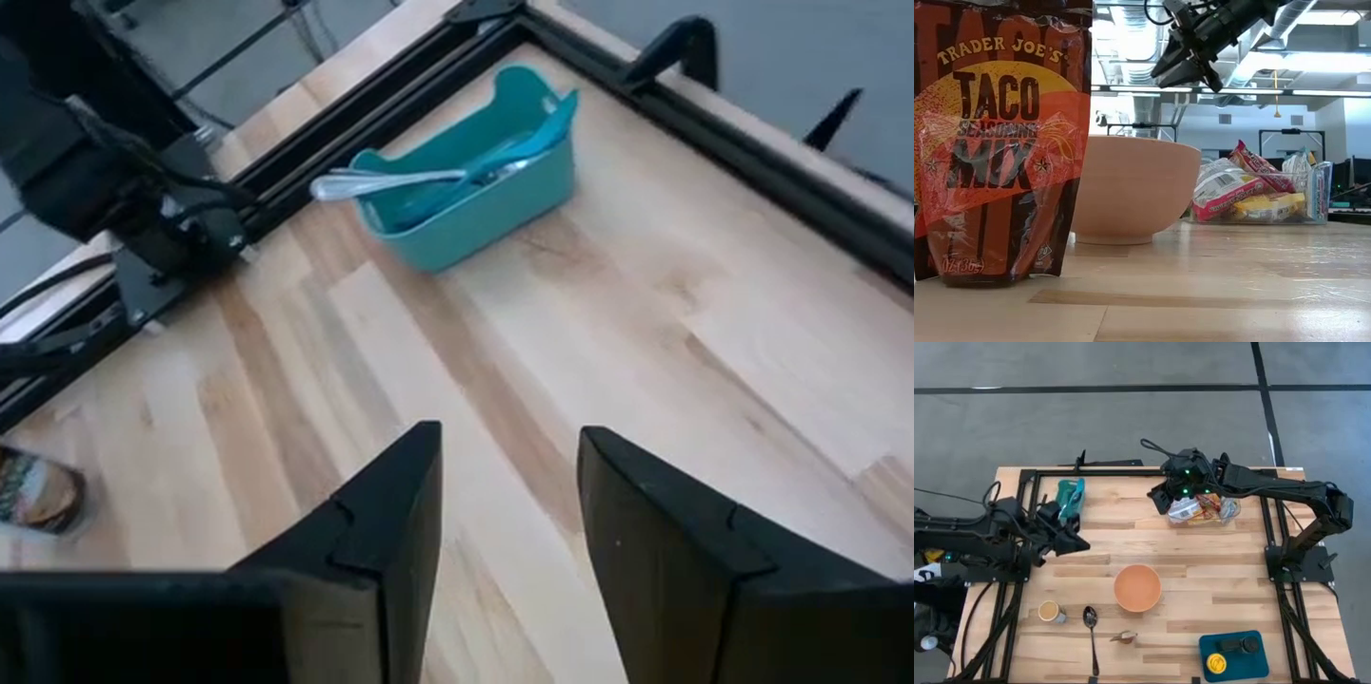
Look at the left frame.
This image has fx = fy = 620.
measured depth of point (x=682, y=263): 39.0 centimeters
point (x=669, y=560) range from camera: 6.9 centimeters
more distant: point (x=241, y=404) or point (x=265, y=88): Point (x=265, y=88)
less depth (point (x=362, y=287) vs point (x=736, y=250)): Point (x=736, y=250)
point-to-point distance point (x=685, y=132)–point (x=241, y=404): 37.7 centimeters
